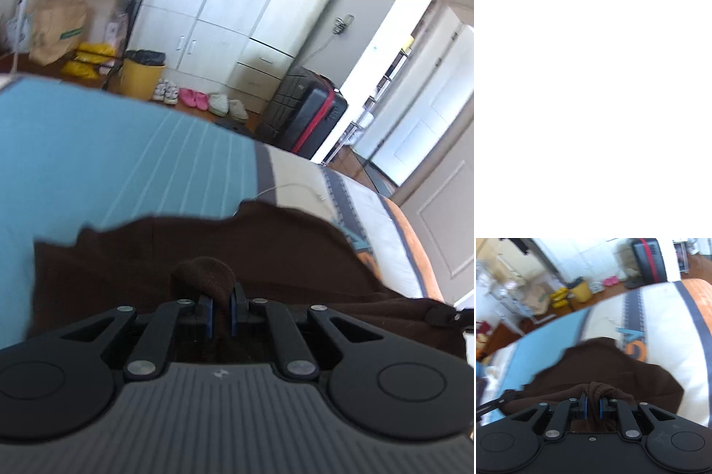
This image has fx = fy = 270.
In camera coordinates, the brown cloth at pixel column 252, row 251 has a depth of 0.289m.
The real-world distance between point column 387, row 109 and the yellow bin at pixel column 140, row 78 is approximately 2.296m.
The Euclidean distance from the bed at pixel column 33, row 175 to the brown cloth at pixel column 252, row 251 measures 0.266m.
The yellow bin at pixel column 140, row 78 has a depth from the camera of 1.144m.
As the crow flies, point column 230, row 249 to the suitcase at pixel column 310, row 109 is 0.970m.
Of the bed at pixel column 33, row 175 and point column 82, row 156, the one sitting further away is point column 82, row 156.
The segment joining point column 181, row 174 and point column 300, row 289 has a length of 0.210m.
From the lens, the suitcase at pixel column 310, row 109 is about 1.020m away.
